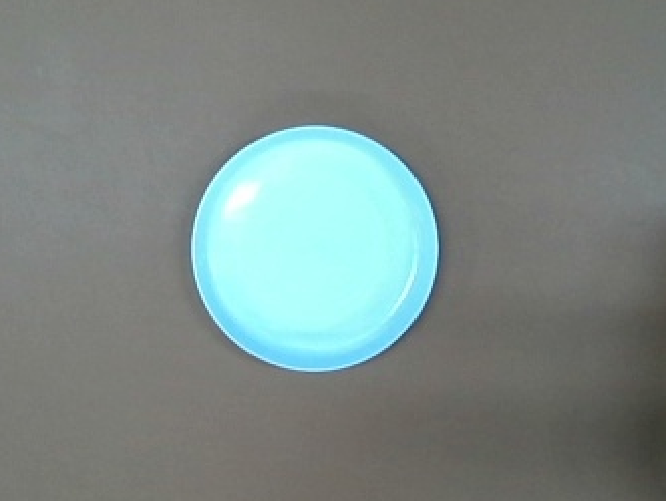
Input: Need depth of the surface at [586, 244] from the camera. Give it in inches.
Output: 24.2 inches
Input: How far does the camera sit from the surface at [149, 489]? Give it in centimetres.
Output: 61.0 centimetres
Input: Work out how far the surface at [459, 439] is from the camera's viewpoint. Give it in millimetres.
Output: 616 millimetres
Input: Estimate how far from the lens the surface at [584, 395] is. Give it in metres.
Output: 0.618 metres
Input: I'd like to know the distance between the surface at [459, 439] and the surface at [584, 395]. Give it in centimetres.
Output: 10.5 centimetres
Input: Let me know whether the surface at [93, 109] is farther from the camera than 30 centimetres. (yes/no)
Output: Yes
